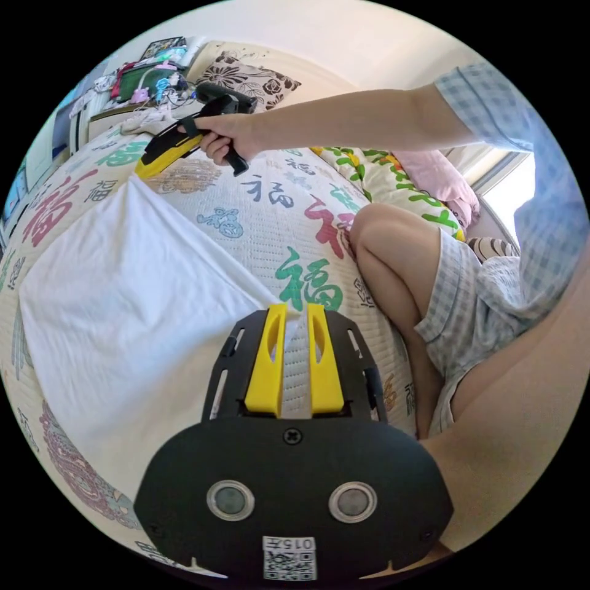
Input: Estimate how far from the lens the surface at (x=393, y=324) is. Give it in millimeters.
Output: It's about 368 mm away.
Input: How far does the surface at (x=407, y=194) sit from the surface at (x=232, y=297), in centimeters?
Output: The distance is about 98 cm.
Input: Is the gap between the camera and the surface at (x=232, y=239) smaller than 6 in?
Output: no
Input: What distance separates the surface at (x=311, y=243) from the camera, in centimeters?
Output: 33 cm, roughly.
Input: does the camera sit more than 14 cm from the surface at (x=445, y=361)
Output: yes
